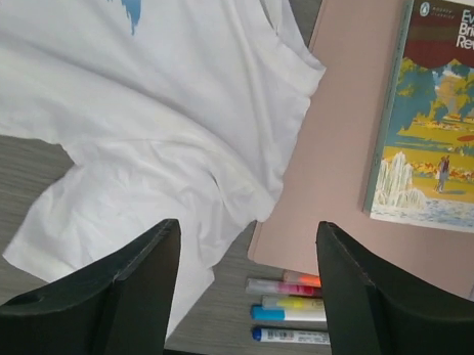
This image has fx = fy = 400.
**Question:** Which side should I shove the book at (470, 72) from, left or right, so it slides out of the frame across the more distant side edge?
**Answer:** right

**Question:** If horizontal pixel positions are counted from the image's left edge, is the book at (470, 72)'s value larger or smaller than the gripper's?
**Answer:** larger

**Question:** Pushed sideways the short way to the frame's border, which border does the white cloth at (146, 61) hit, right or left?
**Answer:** left

